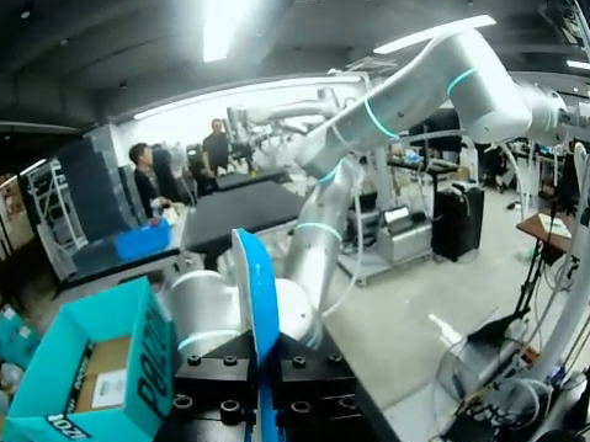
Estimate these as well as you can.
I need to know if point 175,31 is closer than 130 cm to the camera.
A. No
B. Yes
A
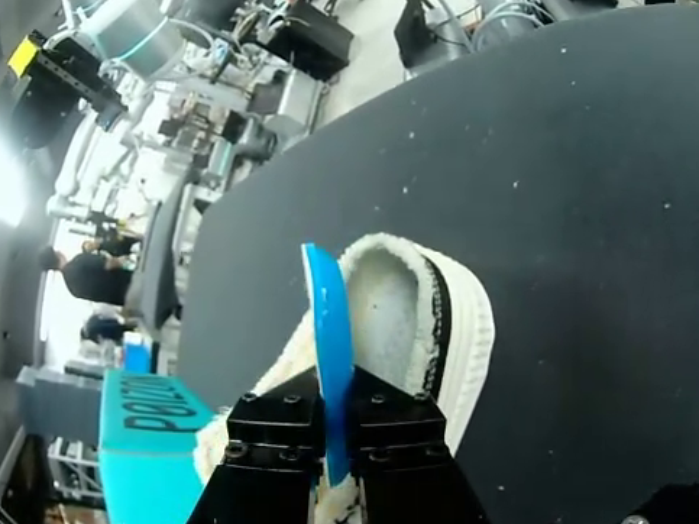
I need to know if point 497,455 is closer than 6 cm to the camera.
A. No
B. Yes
A
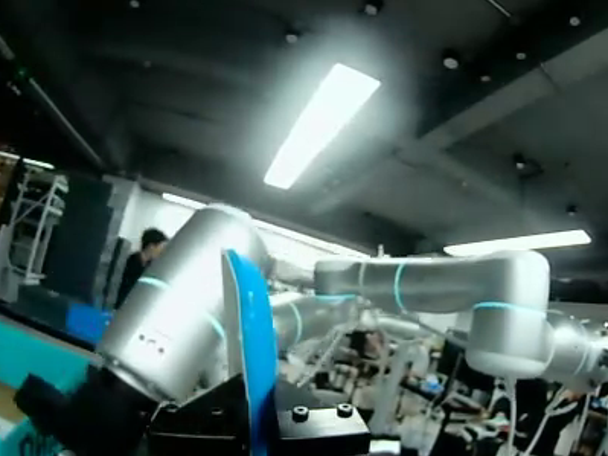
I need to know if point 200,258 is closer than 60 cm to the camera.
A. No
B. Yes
B
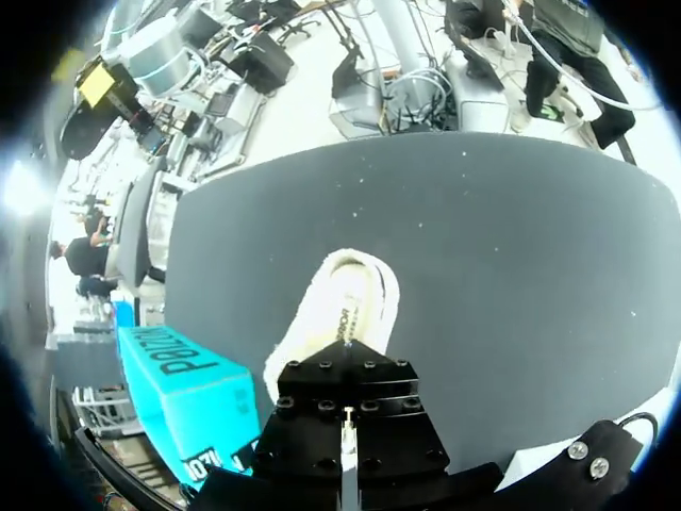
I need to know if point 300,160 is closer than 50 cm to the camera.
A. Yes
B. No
A
